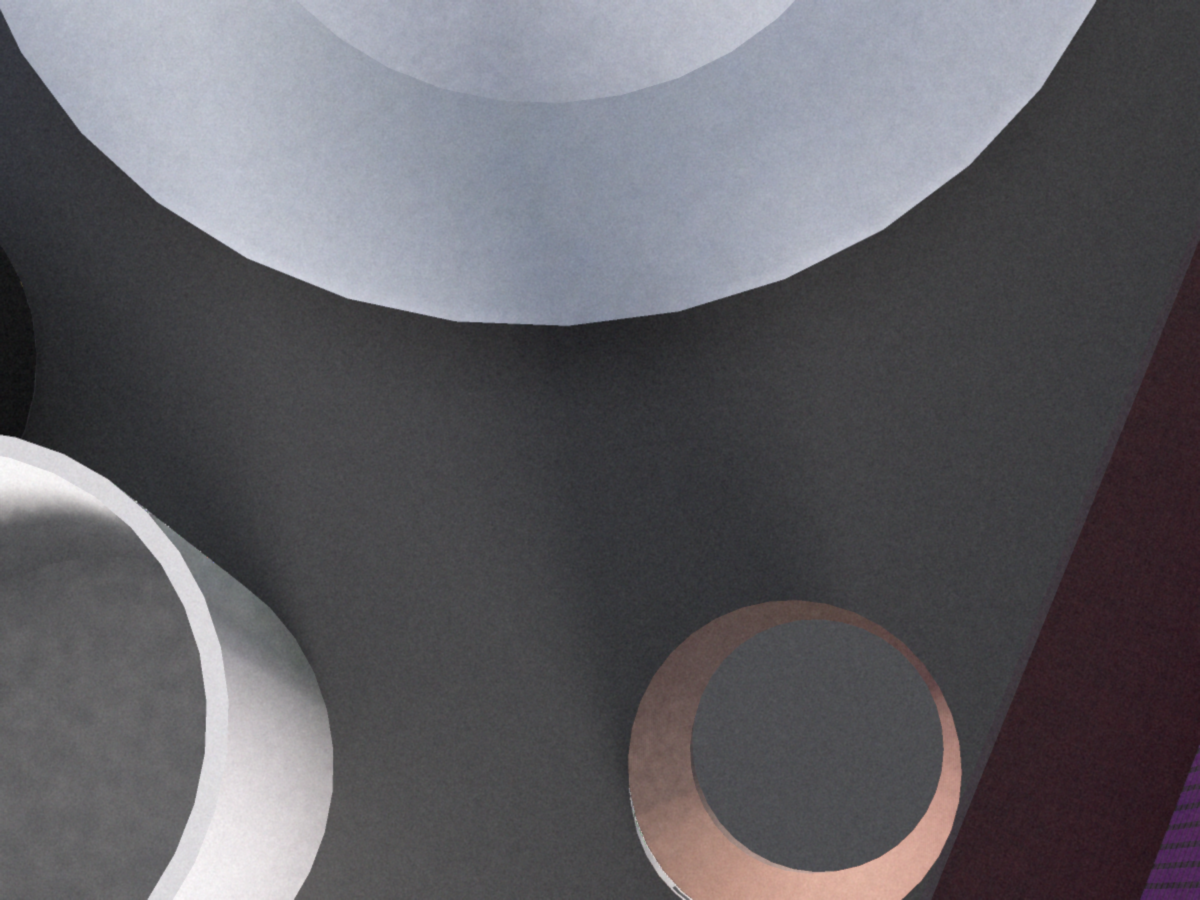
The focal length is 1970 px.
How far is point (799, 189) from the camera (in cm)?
36.7
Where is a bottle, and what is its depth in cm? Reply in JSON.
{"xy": [793, 760], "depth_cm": 23.6}
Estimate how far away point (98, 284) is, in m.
0.382
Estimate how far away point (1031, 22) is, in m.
0.371
